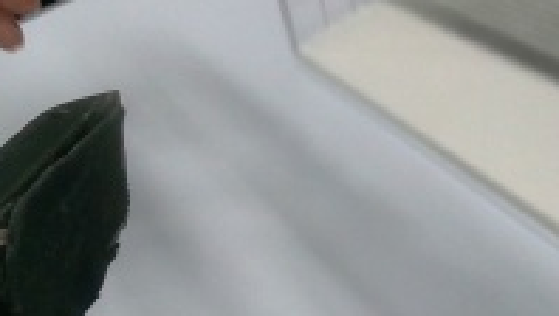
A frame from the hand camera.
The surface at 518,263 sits 27.9 cm from the camera.
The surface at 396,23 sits 40.1 cm from the camera.
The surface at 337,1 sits 45.7 cm from the camera.
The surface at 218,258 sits 31.8 cm from the camera.
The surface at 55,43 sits 50.3 cm from the camera.
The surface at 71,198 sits 7.7 cm from the camera.
